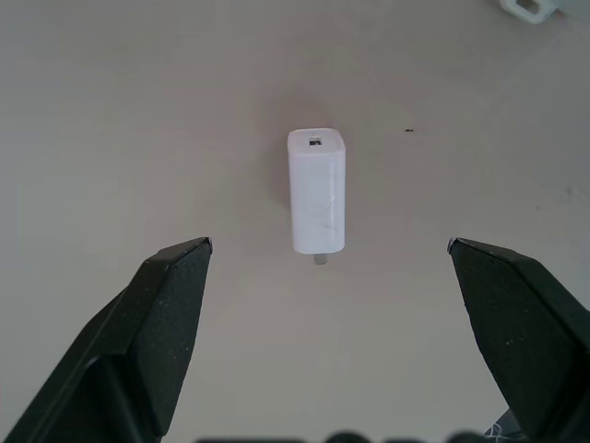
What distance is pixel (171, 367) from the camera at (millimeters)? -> The camera is 72 mm from pixel (171, 367).
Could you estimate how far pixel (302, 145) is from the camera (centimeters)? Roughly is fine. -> Roughly 15 cm.
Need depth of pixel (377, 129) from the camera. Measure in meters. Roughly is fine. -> Estimated at 0.17 m.
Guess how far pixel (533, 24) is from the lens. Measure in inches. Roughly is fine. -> The camera is 6 in from pixel (533, 24).
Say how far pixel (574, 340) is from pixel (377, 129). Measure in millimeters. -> Just about 128 mm.
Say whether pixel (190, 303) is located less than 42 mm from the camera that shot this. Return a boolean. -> False
